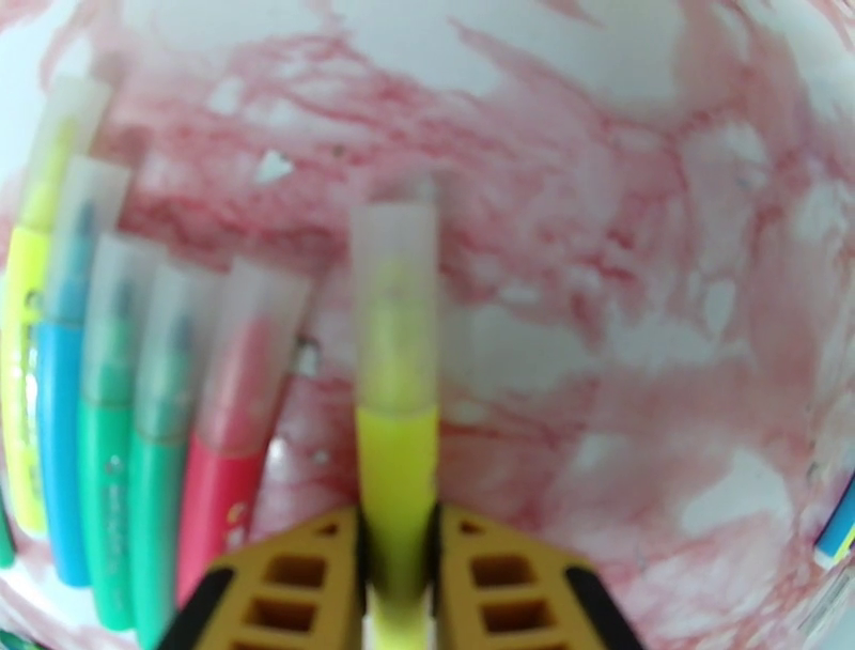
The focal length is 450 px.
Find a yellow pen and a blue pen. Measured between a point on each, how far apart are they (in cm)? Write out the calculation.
Yellow pen: at (393, 233), depth ~ 7.5 cm
Blue pen: at (96, 186), depth ~ 7.4 cm
Difference across the image ~ 6.4 cm
Depth difference = 7.5 - 7.4 = 0.1 cm
Total distance = sqrt(difference across the image**2 + depth difference**2) = sqrt(6.4**2 + 0.1**2) = 6.4 cm
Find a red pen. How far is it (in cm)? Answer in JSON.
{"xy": [265, 298], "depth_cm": 8.0}
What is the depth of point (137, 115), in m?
0.078
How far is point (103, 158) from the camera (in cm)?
7.9
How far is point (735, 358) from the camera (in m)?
0.088
